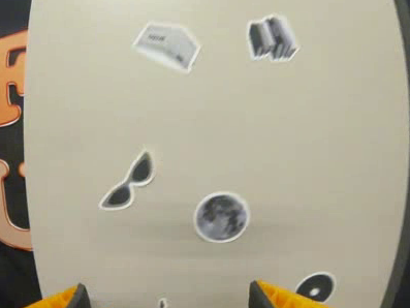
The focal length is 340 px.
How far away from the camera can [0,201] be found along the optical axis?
74.9 cm

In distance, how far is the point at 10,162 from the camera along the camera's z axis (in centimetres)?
74.0

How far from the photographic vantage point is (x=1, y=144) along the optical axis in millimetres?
739

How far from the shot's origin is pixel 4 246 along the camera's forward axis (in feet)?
2.536

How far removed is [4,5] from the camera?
72.1 centimetres

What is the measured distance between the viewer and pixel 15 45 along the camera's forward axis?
717 mm
